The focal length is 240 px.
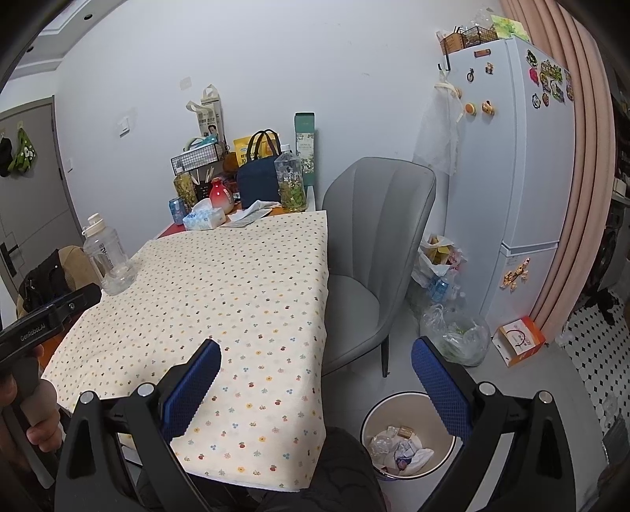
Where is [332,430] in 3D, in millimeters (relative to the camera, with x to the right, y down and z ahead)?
(35, 325, 414)

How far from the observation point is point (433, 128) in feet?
3.14

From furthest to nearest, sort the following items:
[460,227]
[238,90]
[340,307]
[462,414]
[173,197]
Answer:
1. [173,197]
2. [460,227]
3. [238,90]
4. [340,307]
5. [462,414]

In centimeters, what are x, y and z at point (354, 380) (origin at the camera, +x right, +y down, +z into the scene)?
(18.5, 51.2, 103.1)

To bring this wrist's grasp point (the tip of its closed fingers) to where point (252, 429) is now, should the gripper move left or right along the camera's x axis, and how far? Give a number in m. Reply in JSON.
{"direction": "left", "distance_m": 0.075}

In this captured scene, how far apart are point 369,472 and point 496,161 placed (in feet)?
3.53

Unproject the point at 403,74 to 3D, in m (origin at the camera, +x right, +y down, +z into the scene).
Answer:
(0.431, -0.955, 0.832)

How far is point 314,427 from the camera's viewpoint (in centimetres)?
25.7

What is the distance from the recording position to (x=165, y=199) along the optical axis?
1.18m

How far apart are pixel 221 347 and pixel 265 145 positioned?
0.84 m

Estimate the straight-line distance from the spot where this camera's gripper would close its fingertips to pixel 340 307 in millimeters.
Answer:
711

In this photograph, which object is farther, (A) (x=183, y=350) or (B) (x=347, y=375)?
(B) (x=347, y=375)

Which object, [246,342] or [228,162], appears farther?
[228,162]

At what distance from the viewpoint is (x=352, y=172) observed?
0.85 meters

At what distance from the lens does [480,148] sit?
2.475ft

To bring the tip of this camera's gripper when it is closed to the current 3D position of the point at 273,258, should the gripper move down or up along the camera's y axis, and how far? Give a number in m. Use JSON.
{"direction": "up", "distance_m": 0.062}

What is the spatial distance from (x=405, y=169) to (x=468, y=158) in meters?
0.51

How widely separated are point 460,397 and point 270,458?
23.7cm

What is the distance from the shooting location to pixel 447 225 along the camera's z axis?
1213 millimetres

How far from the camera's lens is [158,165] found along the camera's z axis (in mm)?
1067

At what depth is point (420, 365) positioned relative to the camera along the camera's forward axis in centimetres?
10.0

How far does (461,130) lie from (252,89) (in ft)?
3.31

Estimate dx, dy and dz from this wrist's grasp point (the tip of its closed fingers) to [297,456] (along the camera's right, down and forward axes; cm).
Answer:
(-2.0, 17.2, 8.2)

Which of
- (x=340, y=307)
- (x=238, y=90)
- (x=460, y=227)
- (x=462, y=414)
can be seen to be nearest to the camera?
(x=462, y=414)

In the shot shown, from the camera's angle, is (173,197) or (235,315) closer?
(235,315)

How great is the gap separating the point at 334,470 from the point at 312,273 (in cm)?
38.0

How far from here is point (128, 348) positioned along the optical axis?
350mm
